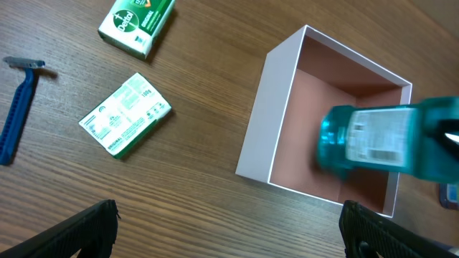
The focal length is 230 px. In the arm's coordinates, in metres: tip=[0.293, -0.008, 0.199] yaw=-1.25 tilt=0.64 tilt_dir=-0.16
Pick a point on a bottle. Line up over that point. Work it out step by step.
Bottle: at (396, 138)
Spot straight below the gripper: (173, 171)
Error right in the image ≈ 0.187 m
Error up in the image ≈ 0.039 m
Image right, in the arm's axes = (cos(yaw), sin(yaw)) = (cos(-1.25), sin(-1.25)) = (0.315, -0.949)
Image up, in the arm's axes = (-sin(yaw), cos(yaw)) = (0.949, 0.315)
Move = error right × image right + error up × image up = 0.187 × (0.315, -0.949) + 0.039 × (0.949, 0.315) = (0.096, -0.165) m
Goal = tip + move = (0.293, -0.008) + (0.096, -0.165) = (0.389, -0.173) m
Length of the move = √(0.096² + (-0.165)²) = 0.191 m
Already lined up (within 0.02 m)? 0.191 ≥ 0.02, so no
